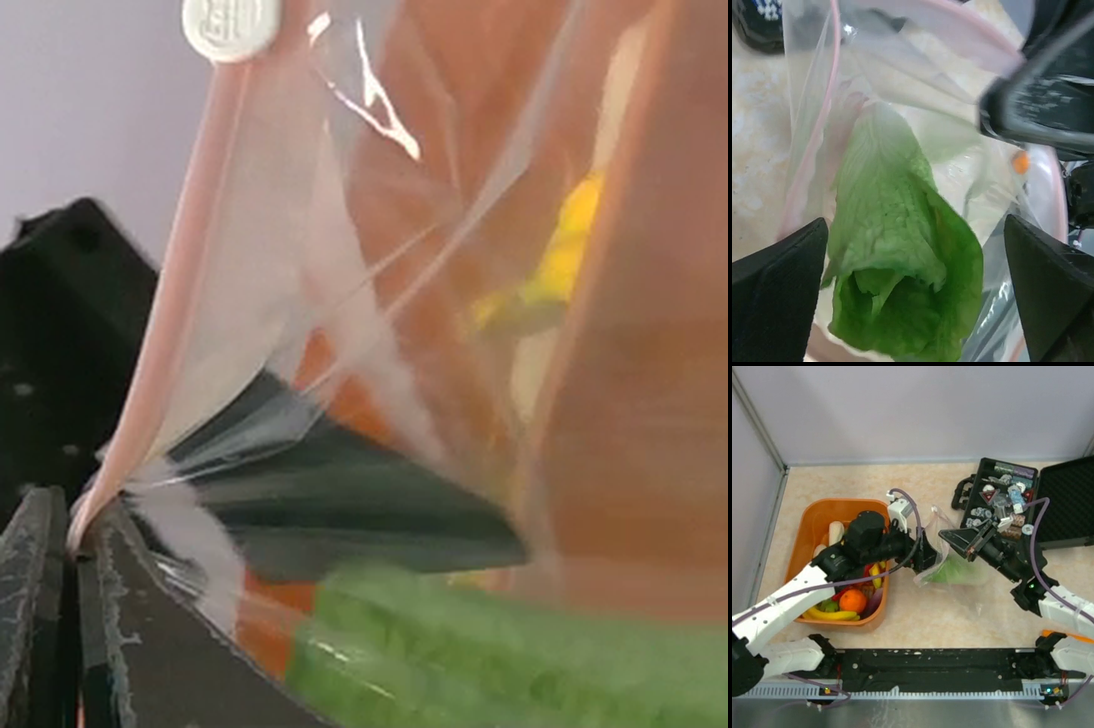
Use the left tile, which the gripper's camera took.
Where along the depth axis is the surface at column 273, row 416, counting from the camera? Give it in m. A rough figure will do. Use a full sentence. The camera is separated from the surface at column 273, row 416 by 0.20 m.
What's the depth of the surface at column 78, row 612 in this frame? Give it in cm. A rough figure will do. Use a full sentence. The distance from the camera to the surface at column 78, row 612 is 10 cm.
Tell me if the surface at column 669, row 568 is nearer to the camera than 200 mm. No.
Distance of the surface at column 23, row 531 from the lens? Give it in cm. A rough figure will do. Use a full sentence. Measured from the camera, the surface at column 23, row 531 is 12 cm away.
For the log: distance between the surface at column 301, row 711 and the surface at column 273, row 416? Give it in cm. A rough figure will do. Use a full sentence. The actual distance between the surface at column 301, row 711 and the surface at column 273, row 416 is close to 13 cm.
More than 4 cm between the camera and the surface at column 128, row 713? Yes.
